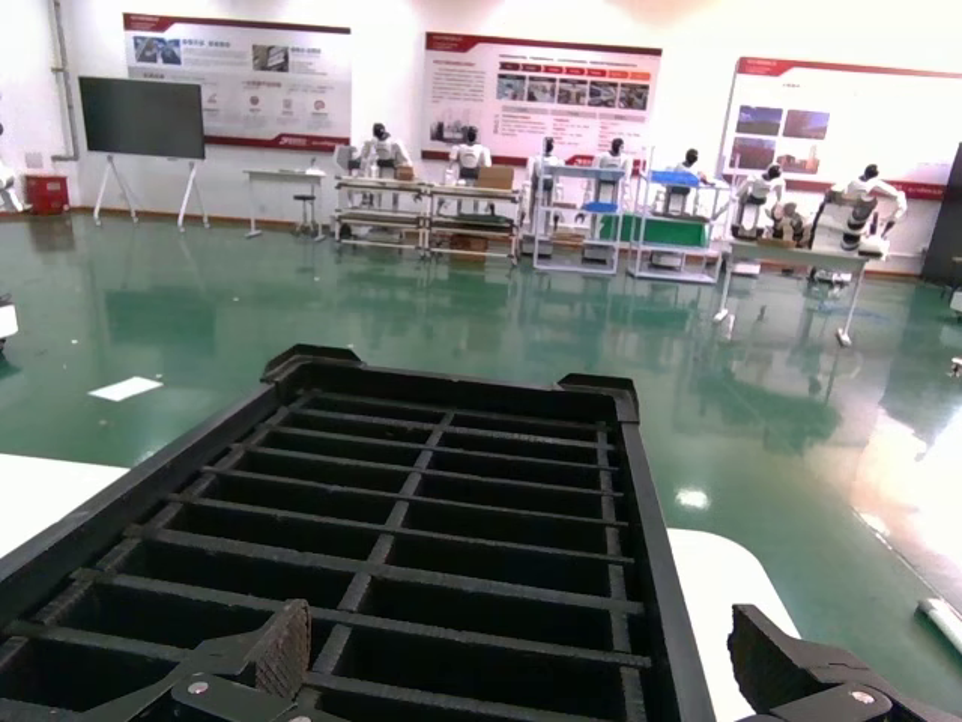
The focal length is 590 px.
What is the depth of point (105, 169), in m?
6.415
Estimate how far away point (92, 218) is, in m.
6.794
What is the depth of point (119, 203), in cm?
657.1
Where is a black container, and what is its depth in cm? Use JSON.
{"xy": [450, 525], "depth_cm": 39.5}
